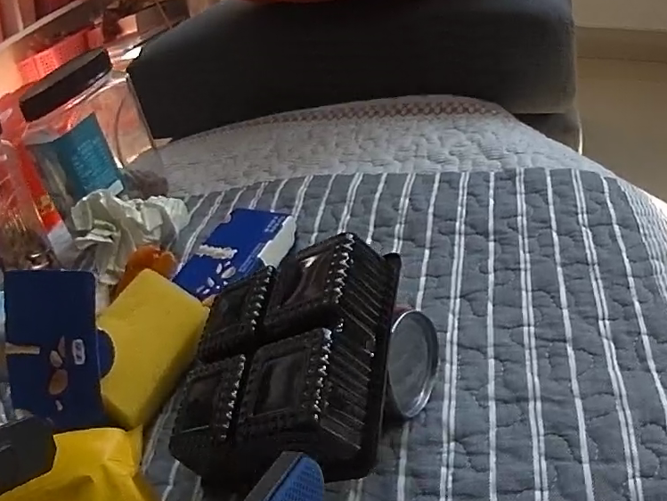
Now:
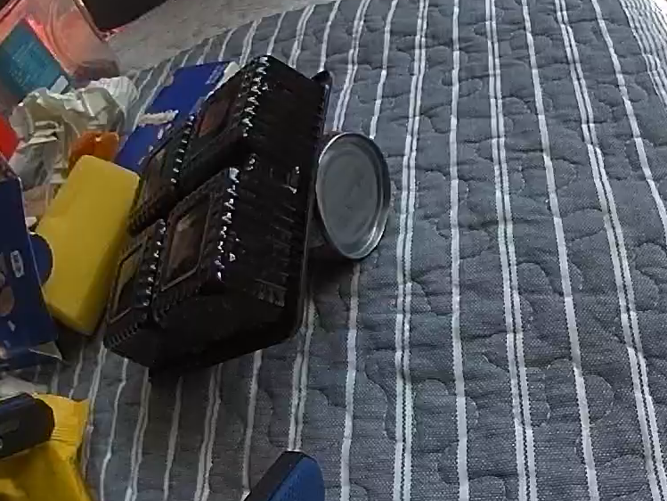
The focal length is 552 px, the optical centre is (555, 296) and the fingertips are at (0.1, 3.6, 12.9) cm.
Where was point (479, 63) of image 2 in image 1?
[511, 256]
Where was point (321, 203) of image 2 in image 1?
[389, 368]
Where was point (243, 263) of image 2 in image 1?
[330, 409]
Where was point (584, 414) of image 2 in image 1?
out of view
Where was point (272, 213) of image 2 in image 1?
[353, 371]
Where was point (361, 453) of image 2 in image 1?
out of view
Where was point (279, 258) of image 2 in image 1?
[356, 409]
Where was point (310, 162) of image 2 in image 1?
[383, 332]
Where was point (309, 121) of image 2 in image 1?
[382, 296]
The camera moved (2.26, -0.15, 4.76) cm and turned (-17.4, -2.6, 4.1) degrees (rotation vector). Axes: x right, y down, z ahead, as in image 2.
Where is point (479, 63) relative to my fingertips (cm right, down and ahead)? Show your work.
In image 1: (511, 256)
Lens distortion: too large to triangulate
Depth ≈ 26.8 cm
Right of the camera ≈ -4.0 cm
Down from the camera ≈ -12.2 cm
From the fingertips = (right, down, depth) - fingertips = (-4.0, -12.2, 26.8) - (0.1, 3.6, 12.9) = (-4.1, -15.8, 13.9) cm
Would the fingertips close on that exact spot? no
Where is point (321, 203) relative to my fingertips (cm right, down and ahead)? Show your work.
In image 1: (389, 368)
Lens distortion: too large to triangulate
Depth ≈ 18.0 cm
Right of the camera ≈ -8.3 cm
Down from the camera ≈ -3.3 cm
From the fingertips = (right, down, depth) - fingertips = (-8.3, -3.3, 18.0) - (0.1, 3.6, 12.9) = (-8.4, -6.9, 5.1) cm
Would the fingertips close on that exact spot? no
